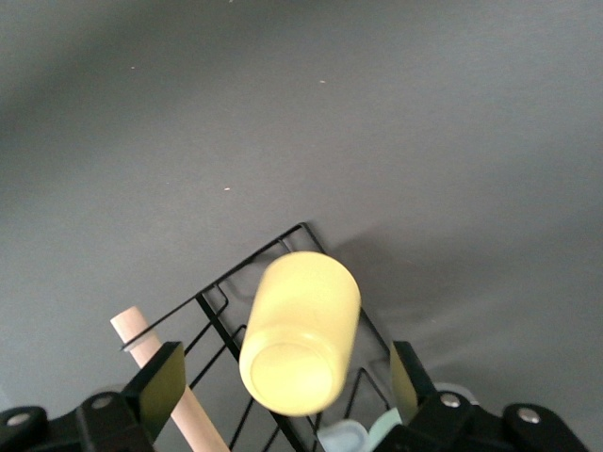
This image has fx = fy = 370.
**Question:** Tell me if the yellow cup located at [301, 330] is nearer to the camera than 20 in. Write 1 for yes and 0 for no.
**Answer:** 1

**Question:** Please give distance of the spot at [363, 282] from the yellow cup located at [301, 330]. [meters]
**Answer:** About 0.15 m apart.

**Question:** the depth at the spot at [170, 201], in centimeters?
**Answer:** Somewhere near 36 cm.

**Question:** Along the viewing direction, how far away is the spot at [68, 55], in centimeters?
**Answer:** I'd say 36 cm.

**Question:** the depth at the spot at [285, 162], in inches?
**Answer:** Approximately 13 in.

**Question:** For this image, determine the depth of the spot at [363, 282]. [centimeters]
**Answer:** Its depth is about 33 cm.

